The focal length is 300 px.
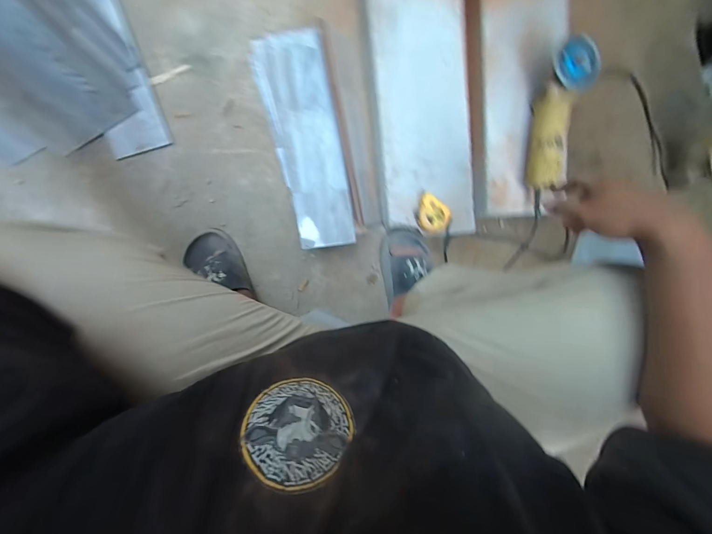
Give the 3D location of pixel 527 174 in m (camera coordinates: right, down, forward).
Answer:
(0.381, -0.205, 0.677)

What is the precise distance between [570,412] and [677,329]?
0.468 ft

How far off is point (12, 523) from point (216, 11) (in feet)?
2.765

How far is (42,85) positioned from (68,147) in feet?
0.399

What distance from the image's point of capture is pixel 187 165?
656 millimetres

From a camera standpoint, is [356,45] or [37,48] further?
[356,45]

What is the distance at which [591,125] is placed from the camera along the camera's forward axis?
810 millimetres

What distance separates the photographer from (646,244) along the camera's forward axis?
1.071 ft

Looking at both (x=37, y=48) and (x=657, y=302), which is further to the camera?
(x=37, y=48)

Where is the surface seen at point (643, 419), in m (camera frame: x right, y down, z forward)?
(0.320, 0.170, 0.338)

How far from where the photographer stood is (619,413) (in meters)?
0.349

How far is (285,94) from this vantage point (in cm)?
62.2

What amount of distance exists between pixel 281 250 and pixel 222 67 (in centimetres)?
41.4

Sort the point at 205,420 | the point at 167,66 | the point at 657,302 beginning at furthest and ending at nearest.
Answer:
the point at 167,66 → the point at 657,302 → the point at 205,420

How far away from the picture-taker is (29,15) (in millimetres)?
449

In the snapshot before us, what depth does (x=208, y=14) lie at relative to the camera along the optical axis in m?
0.643

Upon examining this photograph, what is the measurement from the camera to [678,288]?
1.010 ft

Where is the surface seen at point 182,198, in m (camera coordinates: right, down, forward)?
(-0.378, -0.148, 0.661)

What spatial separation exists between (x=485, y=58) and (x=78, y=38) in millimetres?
768

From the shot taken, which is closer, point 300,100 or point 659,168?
point 300,100

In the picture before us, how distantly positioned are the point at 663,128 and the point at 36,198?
156.6 centimetres

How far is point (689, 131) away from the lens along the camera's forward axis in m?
0.818

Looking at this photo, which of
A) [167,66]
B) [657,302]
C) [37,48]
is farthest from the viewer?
[167,66]
